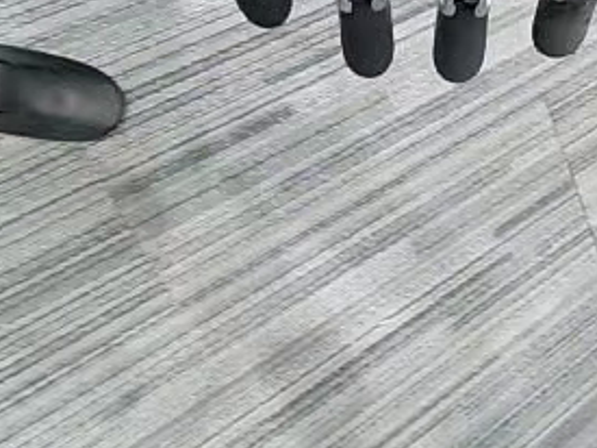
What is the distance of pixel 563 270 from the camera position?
705 mm

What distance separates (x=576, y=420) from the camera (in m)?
0.75

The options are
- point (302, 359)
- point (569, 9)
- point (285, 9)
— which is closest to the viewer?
point (569, 9)

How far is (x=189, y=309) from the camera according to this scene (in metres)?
0.59

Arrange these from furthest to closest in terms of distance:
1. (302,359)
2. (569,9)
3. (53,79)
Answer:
(302,359)
(53,79)
(569,9)

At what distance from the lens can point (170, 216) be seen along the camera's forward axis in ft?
1.87

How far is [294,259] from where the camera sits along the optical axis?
0.61m

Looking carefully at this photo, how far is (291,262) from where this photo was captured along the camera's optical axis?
23.88 inches

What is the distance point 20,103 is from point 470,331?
444 millimetres

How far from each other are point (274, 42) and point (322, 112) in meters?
0.07

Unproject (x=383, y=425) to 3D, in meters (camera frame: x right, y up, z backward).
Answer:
(0.083, -0.191, -0.665)

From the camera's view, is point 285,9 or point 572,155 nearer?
point 285,9

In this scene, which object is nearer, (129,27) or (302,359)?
(129,27)

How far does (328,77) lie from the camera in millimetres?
586

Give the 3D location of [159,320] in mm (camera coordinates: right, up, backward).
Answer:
(-107, -75, -583)

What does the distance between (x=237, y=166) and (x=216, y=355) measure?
0.523 feet

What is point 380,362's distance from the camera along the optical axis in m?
0.65

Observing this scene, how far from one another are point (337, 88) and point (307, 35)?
0.05 meters

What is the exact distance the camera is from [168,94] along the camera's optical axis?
552 mm

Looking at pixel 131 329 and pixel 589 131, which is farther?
pixel 589 131

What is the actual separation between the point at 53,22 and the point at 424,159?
322 mm

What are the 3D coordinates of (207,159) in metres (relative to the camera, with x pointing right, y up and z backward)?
(-0.072, 0.053, -0.570)

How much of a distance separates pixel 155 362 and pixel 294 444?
149 millimetres
